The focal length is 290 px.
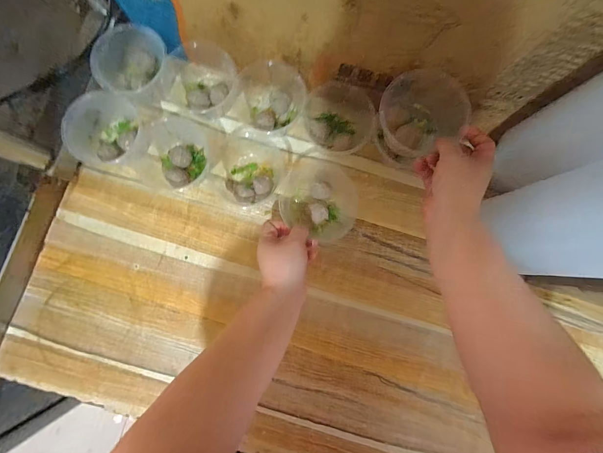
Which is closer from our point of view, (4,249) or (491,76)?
(491,76)

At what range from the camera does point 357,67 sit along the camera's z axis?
0.409 metres

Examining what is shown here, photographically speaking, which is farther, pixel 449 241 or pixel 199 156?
pixel 199 156

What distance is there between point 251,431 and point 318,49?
548 mm

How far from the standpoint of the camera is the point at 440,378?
0.440 metres

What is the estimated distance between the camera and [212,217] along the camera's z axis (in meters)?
0.469

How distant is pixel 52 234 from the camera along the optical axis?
45.3 cm

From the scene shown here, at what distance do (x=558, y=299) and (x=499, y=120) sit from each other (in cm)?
28.9

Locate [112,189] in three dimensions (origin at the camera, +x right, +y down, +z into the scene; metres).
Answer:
(-0.299, -0.058, 0.466)

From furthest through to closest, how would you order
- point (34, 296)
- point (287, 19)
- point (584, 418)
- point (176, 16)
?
point (34, 296) > point (176, 16) > point (287, 19) > point (584, 418)

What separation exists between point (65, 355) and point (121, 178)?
275 millimetres

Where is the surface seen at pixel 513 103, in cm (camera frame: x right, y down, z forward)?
(28.9, -16.7, 40.0)

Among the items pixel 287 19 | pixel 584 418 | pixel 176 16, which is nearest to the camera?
pixel 584 418

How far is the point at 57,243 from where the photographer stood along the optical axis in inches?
17.83

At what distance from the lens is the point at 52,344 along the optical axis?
0.434 m

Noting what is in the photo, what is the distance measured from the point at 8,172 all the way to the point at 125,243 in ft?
0.571

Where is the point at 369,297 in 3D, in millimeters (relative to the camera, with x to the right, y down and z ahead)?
(106, 111, 458)

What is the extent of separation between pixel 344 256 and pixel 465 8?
33.0cm

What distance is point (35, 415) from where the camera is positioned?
0.549m

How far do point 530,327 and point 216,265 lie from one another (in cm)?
39.1

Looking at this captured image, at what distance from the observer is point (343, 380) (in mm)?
443

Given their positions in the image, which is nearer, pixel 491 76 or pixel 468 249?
pixel 468 249

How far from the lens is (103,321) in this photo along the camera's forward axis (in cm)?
44.5
